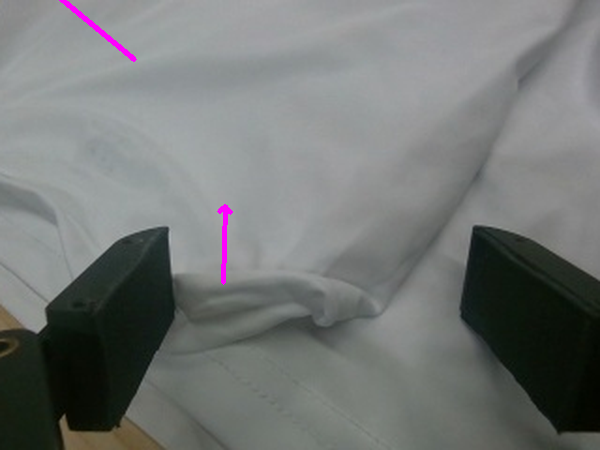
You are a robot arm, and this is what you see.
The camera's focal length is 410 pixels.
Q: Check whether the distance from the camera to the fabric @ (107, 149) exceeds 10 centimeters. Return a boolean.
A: True
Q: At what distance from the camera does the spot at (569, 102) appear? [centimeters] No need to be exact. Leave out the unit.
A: 11
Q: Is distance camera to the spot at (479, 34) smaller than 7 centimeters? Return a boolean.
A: False
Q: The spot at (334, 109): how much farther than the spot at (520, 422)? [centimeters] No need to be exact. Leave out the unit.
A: 5
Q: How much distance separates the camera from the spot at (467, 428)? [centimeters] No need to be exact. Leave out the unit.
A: 8
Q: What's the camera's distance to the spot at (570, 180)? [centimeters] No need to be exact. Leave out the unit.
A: 10
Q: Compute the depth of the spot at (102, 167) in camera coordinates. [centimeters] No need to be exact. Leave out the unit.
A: 15
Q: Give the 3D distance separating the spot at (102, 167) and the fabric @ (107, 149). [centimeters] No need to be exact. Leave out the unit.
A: 1
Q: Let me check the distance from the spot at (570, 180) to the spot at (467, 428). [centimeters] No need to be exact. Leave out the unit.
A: 6
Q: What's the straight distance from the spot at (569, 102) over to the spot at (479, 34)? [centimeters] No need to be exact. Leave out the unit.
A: 4
